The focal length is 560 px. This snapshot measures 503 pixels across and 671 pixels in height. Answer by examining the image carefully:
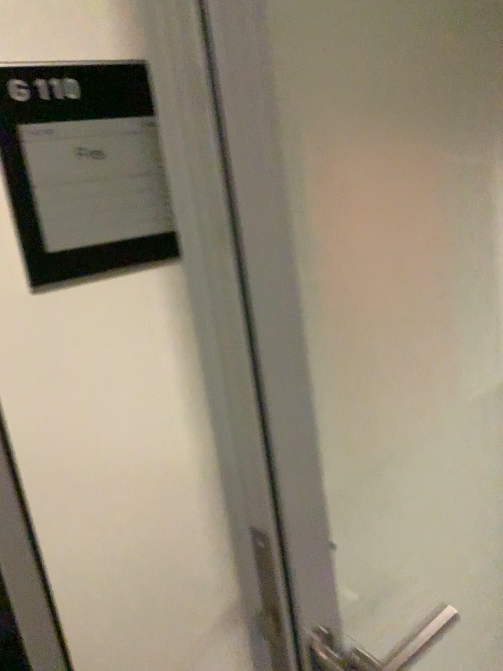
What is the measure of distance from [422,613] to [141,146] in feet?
3.06

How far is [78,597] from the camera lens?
651 millimetres

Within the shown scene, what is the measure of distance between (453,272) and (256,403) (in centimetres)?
53

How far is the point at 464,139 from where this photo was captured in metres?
0.94

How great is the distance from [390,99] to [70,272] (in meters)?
0.55

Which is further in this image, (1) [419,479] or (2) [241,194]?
(1) [419,479]

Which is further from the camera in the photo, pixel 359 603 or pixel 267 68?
pixel 359 603

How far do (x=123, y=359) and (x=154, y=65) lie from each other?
12.2 inches

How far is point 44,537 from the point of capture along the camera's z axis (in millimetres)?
610

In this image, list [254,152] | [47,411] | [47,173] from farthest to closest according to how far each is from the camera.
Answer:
[47,411], [47,173], [254,152]

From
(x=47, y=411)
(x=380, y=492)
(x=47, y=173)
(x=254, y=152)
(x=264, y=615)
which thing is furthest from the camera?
(x=380, y=492)

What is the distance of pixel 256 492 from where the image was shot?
0.62m

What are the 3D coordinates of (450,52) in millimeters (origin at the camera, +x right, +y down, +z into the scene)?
(322, -443, 907)

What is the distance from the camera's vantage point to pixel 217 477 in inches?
27.0

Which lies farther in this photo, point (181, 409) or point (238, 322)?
point (181, 409)

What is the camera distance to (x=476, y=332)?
103cm

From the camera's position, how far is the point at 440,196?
91 cm

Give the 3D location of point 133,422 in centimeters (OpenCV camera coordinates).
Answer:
(-14, 11, 66)

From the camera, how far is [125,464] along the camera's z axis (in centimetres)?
66

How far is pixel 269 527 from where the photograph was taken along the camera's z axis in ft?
2.04

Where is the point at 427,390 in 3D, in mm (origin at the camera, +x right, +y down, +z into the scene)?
(307, 108, 980)

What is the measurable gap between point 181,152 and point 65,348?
24 cm

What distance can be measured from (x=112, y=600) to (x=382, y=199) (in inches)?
26.0
